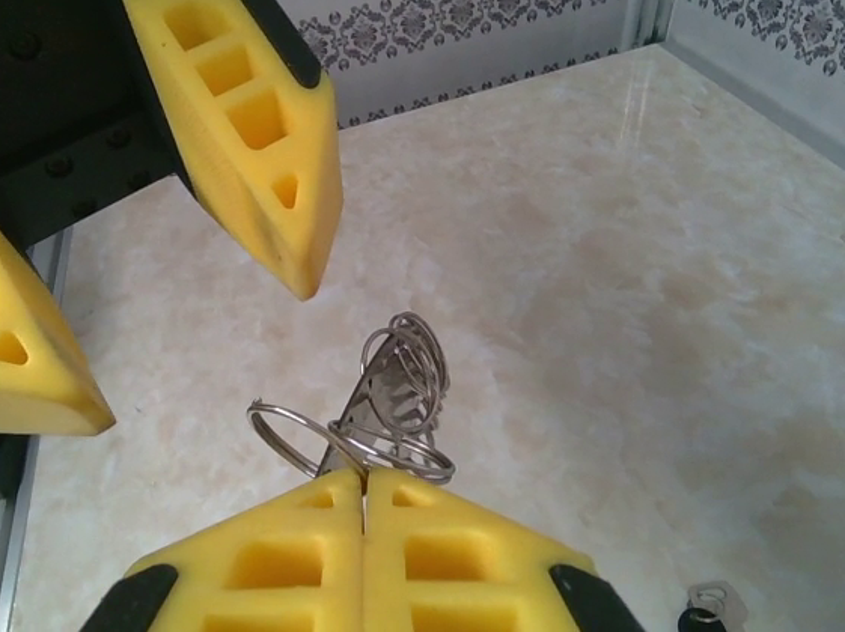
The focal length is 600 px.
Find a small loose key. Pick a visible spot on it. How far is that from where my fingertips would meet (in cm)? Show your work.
Where the fingertips would meet: at (367, 500), depth ≈ 9.3 cm
Small loose key: at (707, 605), depth ≈ 30.6 cm
Ahead = object depth - fingertip depth = 30.6 - 9.3 = 21.3 cm
Right of the fingertips ≈ 17.9 cm
Down from the fingertips ≈ 13.7 cm
Total distance = √(ahead² + right² + down²) = √(21.3² + 17.9² + 13.7²) = 31.0 cm
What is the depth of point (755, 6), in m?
0.610
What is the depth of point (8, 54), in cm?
12.3
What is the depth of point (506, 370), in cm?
42.6
